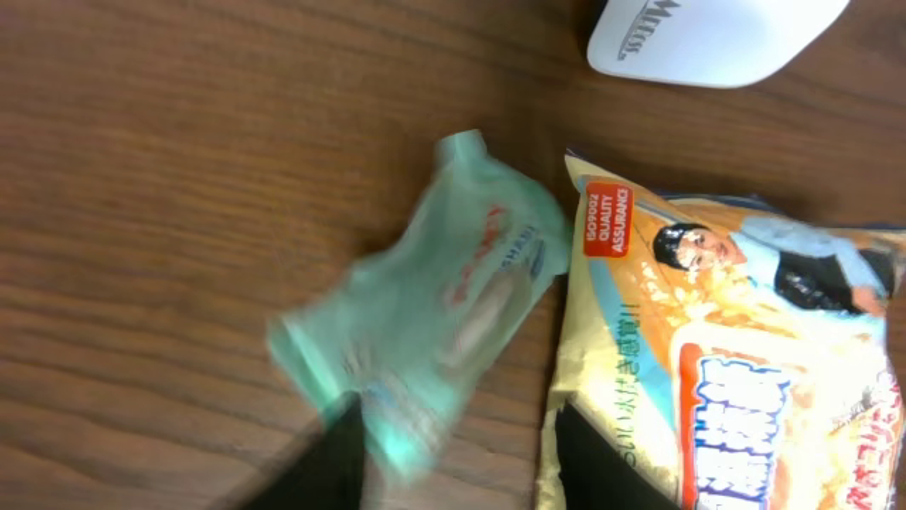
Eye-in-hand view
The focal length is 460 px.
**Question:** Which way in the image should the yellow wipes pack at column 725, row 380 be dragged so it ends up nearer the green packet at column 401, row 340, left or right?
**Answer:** Left

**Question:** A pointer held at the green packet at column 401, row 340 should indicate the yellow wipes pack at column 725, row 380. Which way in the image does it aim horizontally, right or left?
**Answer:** Right

